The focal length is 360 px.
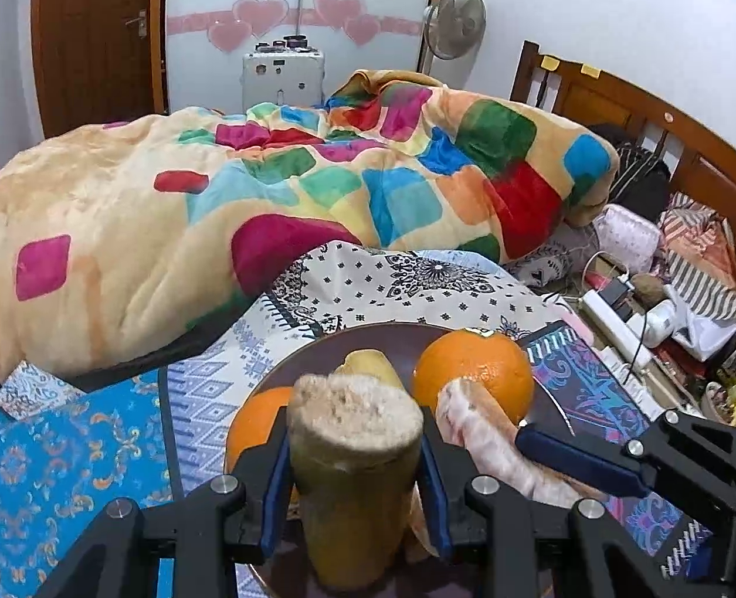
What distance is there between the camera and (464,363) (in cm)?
17.2

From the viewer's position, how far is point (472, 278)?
323 mm

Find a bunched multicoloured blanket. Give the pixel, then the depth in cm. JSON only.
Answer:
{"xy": [238, 205], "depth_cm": 37.4}

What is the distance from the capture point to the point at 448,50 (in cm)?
140.9

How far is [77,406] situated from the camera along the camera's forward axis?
17.8 centimetres

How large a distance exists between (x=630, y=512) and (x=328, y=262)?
1.158 feet

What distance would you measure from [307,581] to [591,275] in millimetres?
803

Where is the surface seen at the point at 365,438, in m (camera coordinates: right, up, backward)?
(0.000, -0.031, -0.075)

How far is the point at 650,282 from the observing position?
66.2cm

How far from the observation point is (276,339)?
9.65 inches

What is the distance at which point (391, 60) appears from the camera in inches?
69.98

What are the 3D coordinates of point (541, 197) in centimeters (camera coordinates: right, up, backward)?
(28.7, 17.2, -53.7)

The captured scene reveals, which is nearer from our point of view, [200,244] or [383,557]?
[383,557]

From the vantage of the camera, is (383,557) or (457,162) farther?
(457,162)

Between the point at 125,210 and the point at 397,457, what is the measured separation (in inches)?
18.29

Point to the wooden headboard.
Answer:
(708,146)

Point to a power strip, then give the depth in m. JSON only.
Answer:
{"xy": [620, 322], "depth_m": 0.548}

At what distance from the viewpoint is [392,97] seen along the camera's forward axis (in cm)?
80.7

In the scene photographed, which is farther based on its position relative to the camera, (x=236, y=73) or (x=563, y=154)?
(x=236, y=73)

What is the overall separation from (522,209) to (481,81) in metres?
1.462
